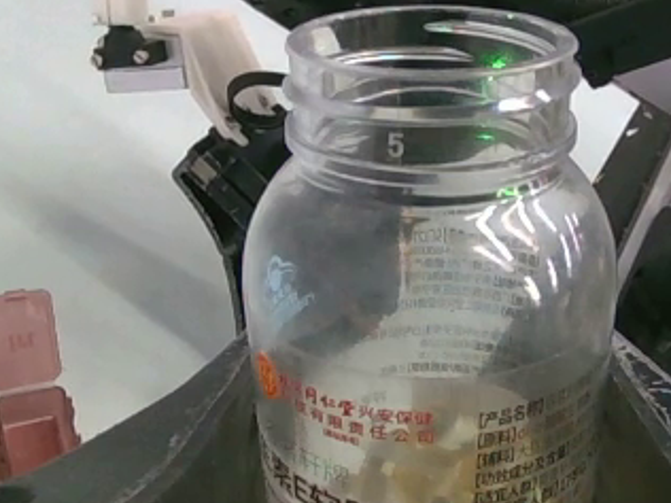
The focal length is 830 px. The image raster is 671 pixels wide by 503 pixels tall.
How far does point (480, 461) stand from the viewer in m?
0.10

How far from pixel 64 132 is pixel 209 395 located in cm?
40.9

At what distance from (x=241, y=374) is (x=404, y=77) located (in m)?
0.05

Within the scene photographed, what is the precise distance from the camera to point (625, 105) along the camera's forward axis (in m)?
0.69

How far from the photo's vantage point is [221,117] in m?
0.33

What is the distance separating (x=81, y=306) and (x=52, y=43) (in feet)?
0.66

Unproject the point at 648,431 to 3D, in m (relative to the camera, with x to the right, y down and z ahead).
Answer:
(0.036, 0.021, 0.092)

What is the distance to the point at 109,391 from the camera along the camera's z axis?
0.39m

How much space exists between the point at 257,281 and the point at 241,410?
18 mm

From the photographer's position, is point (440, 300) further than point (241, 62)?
No

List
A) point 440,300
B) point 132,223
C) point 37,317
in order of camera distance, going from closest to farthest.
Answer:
point 440,300 < point 37,317 < point 132,223

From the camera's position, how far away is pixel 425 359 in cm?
9.7

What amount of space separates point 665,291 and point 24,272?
1.173 feet

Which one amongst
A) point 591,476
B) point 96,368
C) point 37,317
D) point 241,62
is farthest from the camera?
point 96,368

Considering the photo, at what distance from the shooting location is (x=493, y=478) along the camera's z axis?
10.2cm

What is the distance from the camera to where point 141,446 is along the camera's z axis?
9.6cm

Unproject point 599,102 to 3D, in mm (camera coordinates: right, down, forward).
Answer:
(224, -126, 679)

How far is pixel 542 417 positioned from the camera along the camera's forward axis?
10.2 cm

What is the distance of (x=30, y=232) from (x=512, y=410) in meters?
0.38

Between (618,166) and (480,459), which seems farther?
(618,166)

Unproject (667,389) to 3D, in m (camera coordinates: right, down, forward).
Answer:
(0.044, 0.018, 0.105)

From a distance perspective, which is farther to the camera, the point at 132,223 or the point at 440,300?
the point at 132,223

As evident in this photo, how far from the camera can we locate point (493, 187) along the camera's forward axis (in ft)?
0.31
